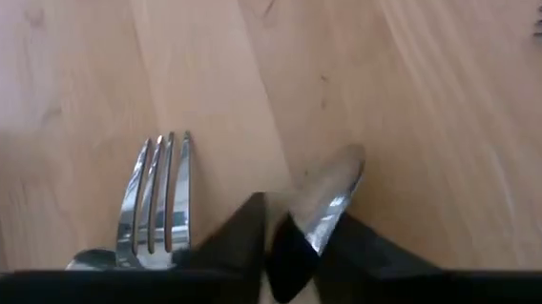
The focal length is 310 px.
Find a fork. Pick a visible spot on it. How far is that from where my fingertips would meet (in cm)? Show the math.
Where the fingertips would meet: pixel (289, 205), depth ≈ 11.0 cm
Fork: pixel (145, 253), depth ≈ 9.5 cm
Forward = object depth - fingertip depth = 9.5 - 11.0 = -1.5 cm
Right of the fingertips ≈ -4.6 cm
Down from the fingertips ≈ 1.2 cm
Straight-line distance = √(forward² + right² + down²) = √((-1.5)² + (-4.6)² + 1.2²) = 5.0 cm
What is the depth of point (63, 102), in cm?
13.9
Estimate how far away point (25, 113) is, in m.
0.146
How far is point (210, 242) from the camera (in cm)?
6.8
